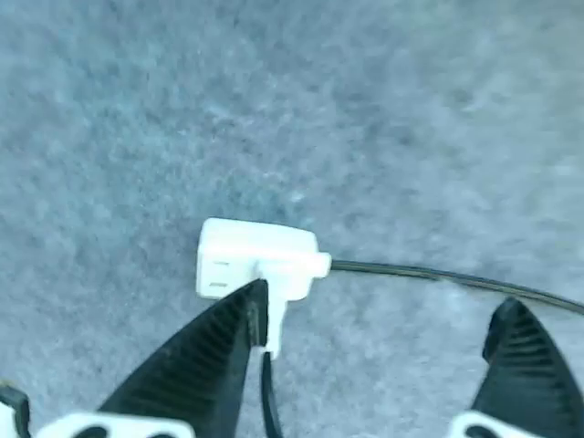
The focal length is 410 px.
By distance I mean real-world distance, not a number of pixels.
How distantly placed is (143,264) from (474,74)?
6.62 inches

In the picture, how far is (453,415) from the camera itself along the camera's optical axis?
0.214 metres

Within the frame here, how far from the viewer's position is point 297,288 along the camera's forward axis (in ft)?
0.557

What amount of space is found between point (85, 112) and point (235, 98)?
0.065 meters

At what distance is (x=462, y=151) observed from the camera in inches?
7.04

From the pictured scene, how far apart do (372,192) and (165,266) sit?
103 mm

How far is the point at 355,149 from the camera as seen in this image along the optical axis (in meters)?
0.179

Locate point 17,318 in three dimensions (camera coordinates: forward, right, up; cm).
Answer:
(20.2, -14.0, -4.8)

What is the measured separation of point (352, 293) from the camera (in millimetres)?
197

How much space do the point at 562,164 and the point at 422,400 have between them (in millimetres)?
132

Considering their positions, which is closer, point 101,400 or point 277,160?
point 277,160

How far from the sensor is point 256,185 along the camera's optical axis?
0.603 feet

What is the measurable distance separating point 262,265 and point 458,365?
116mm

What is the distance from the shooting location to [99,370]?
209 mm

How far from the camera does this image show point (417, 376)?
209mm

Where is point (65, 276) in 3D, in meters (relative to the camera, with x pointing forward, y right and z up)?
(0.197, -0.113, -0.027)

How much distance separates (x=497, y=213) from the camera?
0.611ft

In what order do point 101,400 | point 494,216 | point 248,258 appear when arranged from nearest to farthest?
point 248,258, point 494,216, point 101,400

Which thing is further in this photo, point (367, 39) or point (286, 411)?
point (286, 411)

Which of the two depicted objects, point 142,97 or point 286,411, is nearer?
point 142,97

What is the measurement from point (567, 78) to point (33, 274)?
0.831 feet

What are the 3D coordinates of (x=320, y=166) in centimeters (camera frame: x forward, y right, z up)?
(18.1, 0.8, 2.3)

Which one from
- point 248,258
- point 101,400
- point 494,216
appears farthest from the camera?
point 101,400
